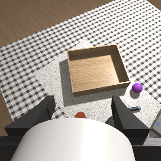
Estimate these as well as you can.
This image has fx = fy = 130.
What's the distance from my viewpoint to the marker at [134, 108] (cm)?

It's about 47.7 centimeters away.

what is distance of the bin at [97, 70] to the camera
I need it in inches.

Around 22.7 inches.

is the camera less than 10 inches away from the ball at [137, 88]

no

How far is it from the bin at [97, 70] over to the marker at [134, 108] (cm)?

Somewhere around 23.2 centimeters.

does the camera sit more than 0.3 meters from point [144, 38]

yes

